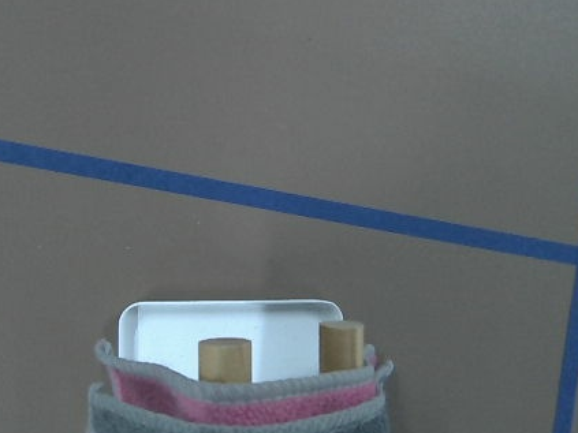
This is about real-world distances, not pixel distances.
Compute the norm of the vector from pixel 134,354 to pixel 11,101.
130 millimeters.
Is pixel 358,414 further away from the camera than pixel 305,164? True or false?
False.
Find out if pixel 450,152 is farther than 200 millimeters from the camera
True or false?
True.
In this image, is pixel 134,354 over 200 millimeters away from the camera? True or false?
True.
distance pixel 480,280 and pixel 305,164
107 millimeters.
